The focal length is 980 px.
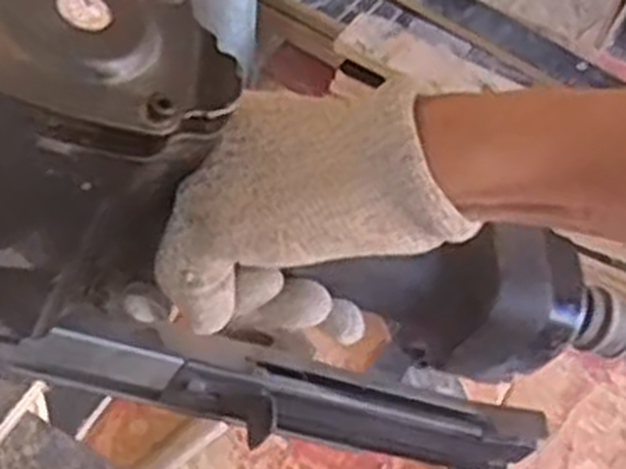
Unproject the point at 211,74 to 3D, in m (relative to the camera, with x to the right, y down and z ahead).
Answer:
(-0.032, -0.050, 0.312)

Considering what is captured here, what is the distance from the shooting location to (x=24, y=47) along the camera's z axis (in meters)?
0.279

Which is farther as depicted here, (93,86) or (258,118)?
(258,118)

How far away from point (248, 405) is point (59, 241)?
18.0 cm

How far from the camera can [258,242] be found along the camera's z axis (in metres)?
0.322

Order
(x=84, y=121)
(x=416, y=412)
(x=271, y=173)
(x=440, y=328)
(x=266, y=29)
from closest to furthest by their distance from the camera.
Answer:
(x=84, y=121) → (x=271, y=173) → (x=440, y=328) → (x=416, y=412) → (x=266, y=29)

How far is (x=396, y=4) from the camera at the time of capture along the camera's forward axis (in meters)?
1.157

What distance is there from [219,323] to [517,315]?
112mm

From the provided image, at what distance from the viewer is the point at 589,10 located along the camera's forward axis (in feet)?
7.534

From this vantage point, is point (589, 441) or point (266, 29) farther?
point (266, 29)

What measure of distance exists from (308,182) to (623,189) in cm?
10.0

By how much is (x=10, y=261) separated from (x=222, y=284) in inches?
2.88

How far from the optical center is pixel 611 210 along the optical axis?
330mm

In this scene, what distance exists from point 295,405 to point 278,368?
0.020 metres

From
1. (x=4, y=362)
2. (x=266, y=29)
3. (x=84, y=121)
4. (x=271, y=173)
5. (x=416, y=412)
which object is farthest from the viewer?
(x=266, y=29)

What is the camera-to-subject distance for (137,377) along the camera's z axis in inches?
17.75

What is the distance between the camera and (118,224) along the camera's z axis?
329 millimetres

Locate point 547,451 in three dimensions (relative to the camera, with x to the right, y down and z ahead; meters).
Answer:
(0.216, 0.200, 0.909)

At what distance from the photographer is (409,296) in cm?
37.8

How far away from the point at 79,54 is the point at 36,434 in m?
0.239

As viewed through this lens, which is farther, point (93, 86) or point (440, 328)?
point (440, 328)

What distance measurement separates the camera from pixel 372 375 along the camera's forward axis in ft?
1.572

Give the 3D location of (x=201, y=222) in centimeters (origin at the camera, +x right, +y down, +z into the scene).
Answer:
(-3.6, -0.4, 31.8)
